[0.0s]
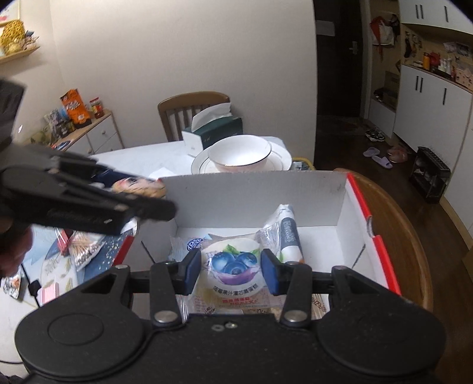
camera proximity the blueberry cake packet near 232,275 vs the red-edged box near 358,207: The blueberry cake packet.
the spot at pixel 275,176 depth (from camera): 29.7cm.
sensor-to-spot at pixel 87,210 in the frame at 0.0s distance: 10.2cm.
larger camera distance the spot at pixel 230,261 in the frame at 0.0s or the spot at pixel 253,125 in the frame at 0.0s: The spot at pixel 253,125 in the frame at 0.0s.
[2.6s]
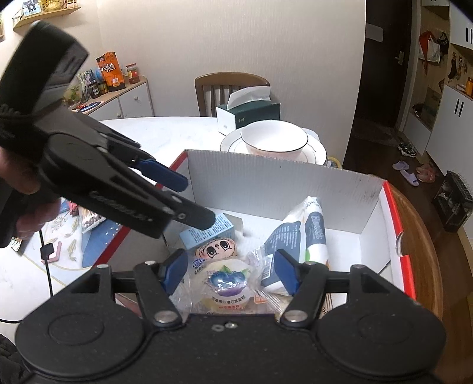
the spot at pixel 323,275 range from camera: 8.5cm.
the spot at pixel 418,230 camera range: 26.1cm.
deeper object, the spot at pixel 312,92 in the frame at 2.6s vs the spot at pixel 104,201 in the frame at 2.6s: The spot at pixel 312,92 in the frame at 2.6s.
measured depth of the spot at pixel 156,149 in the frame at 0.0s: 66.1cm.
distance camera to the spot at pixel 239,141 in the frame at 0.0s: 43.2cm.
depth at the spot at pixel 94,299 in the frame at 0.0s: 5.6cm.
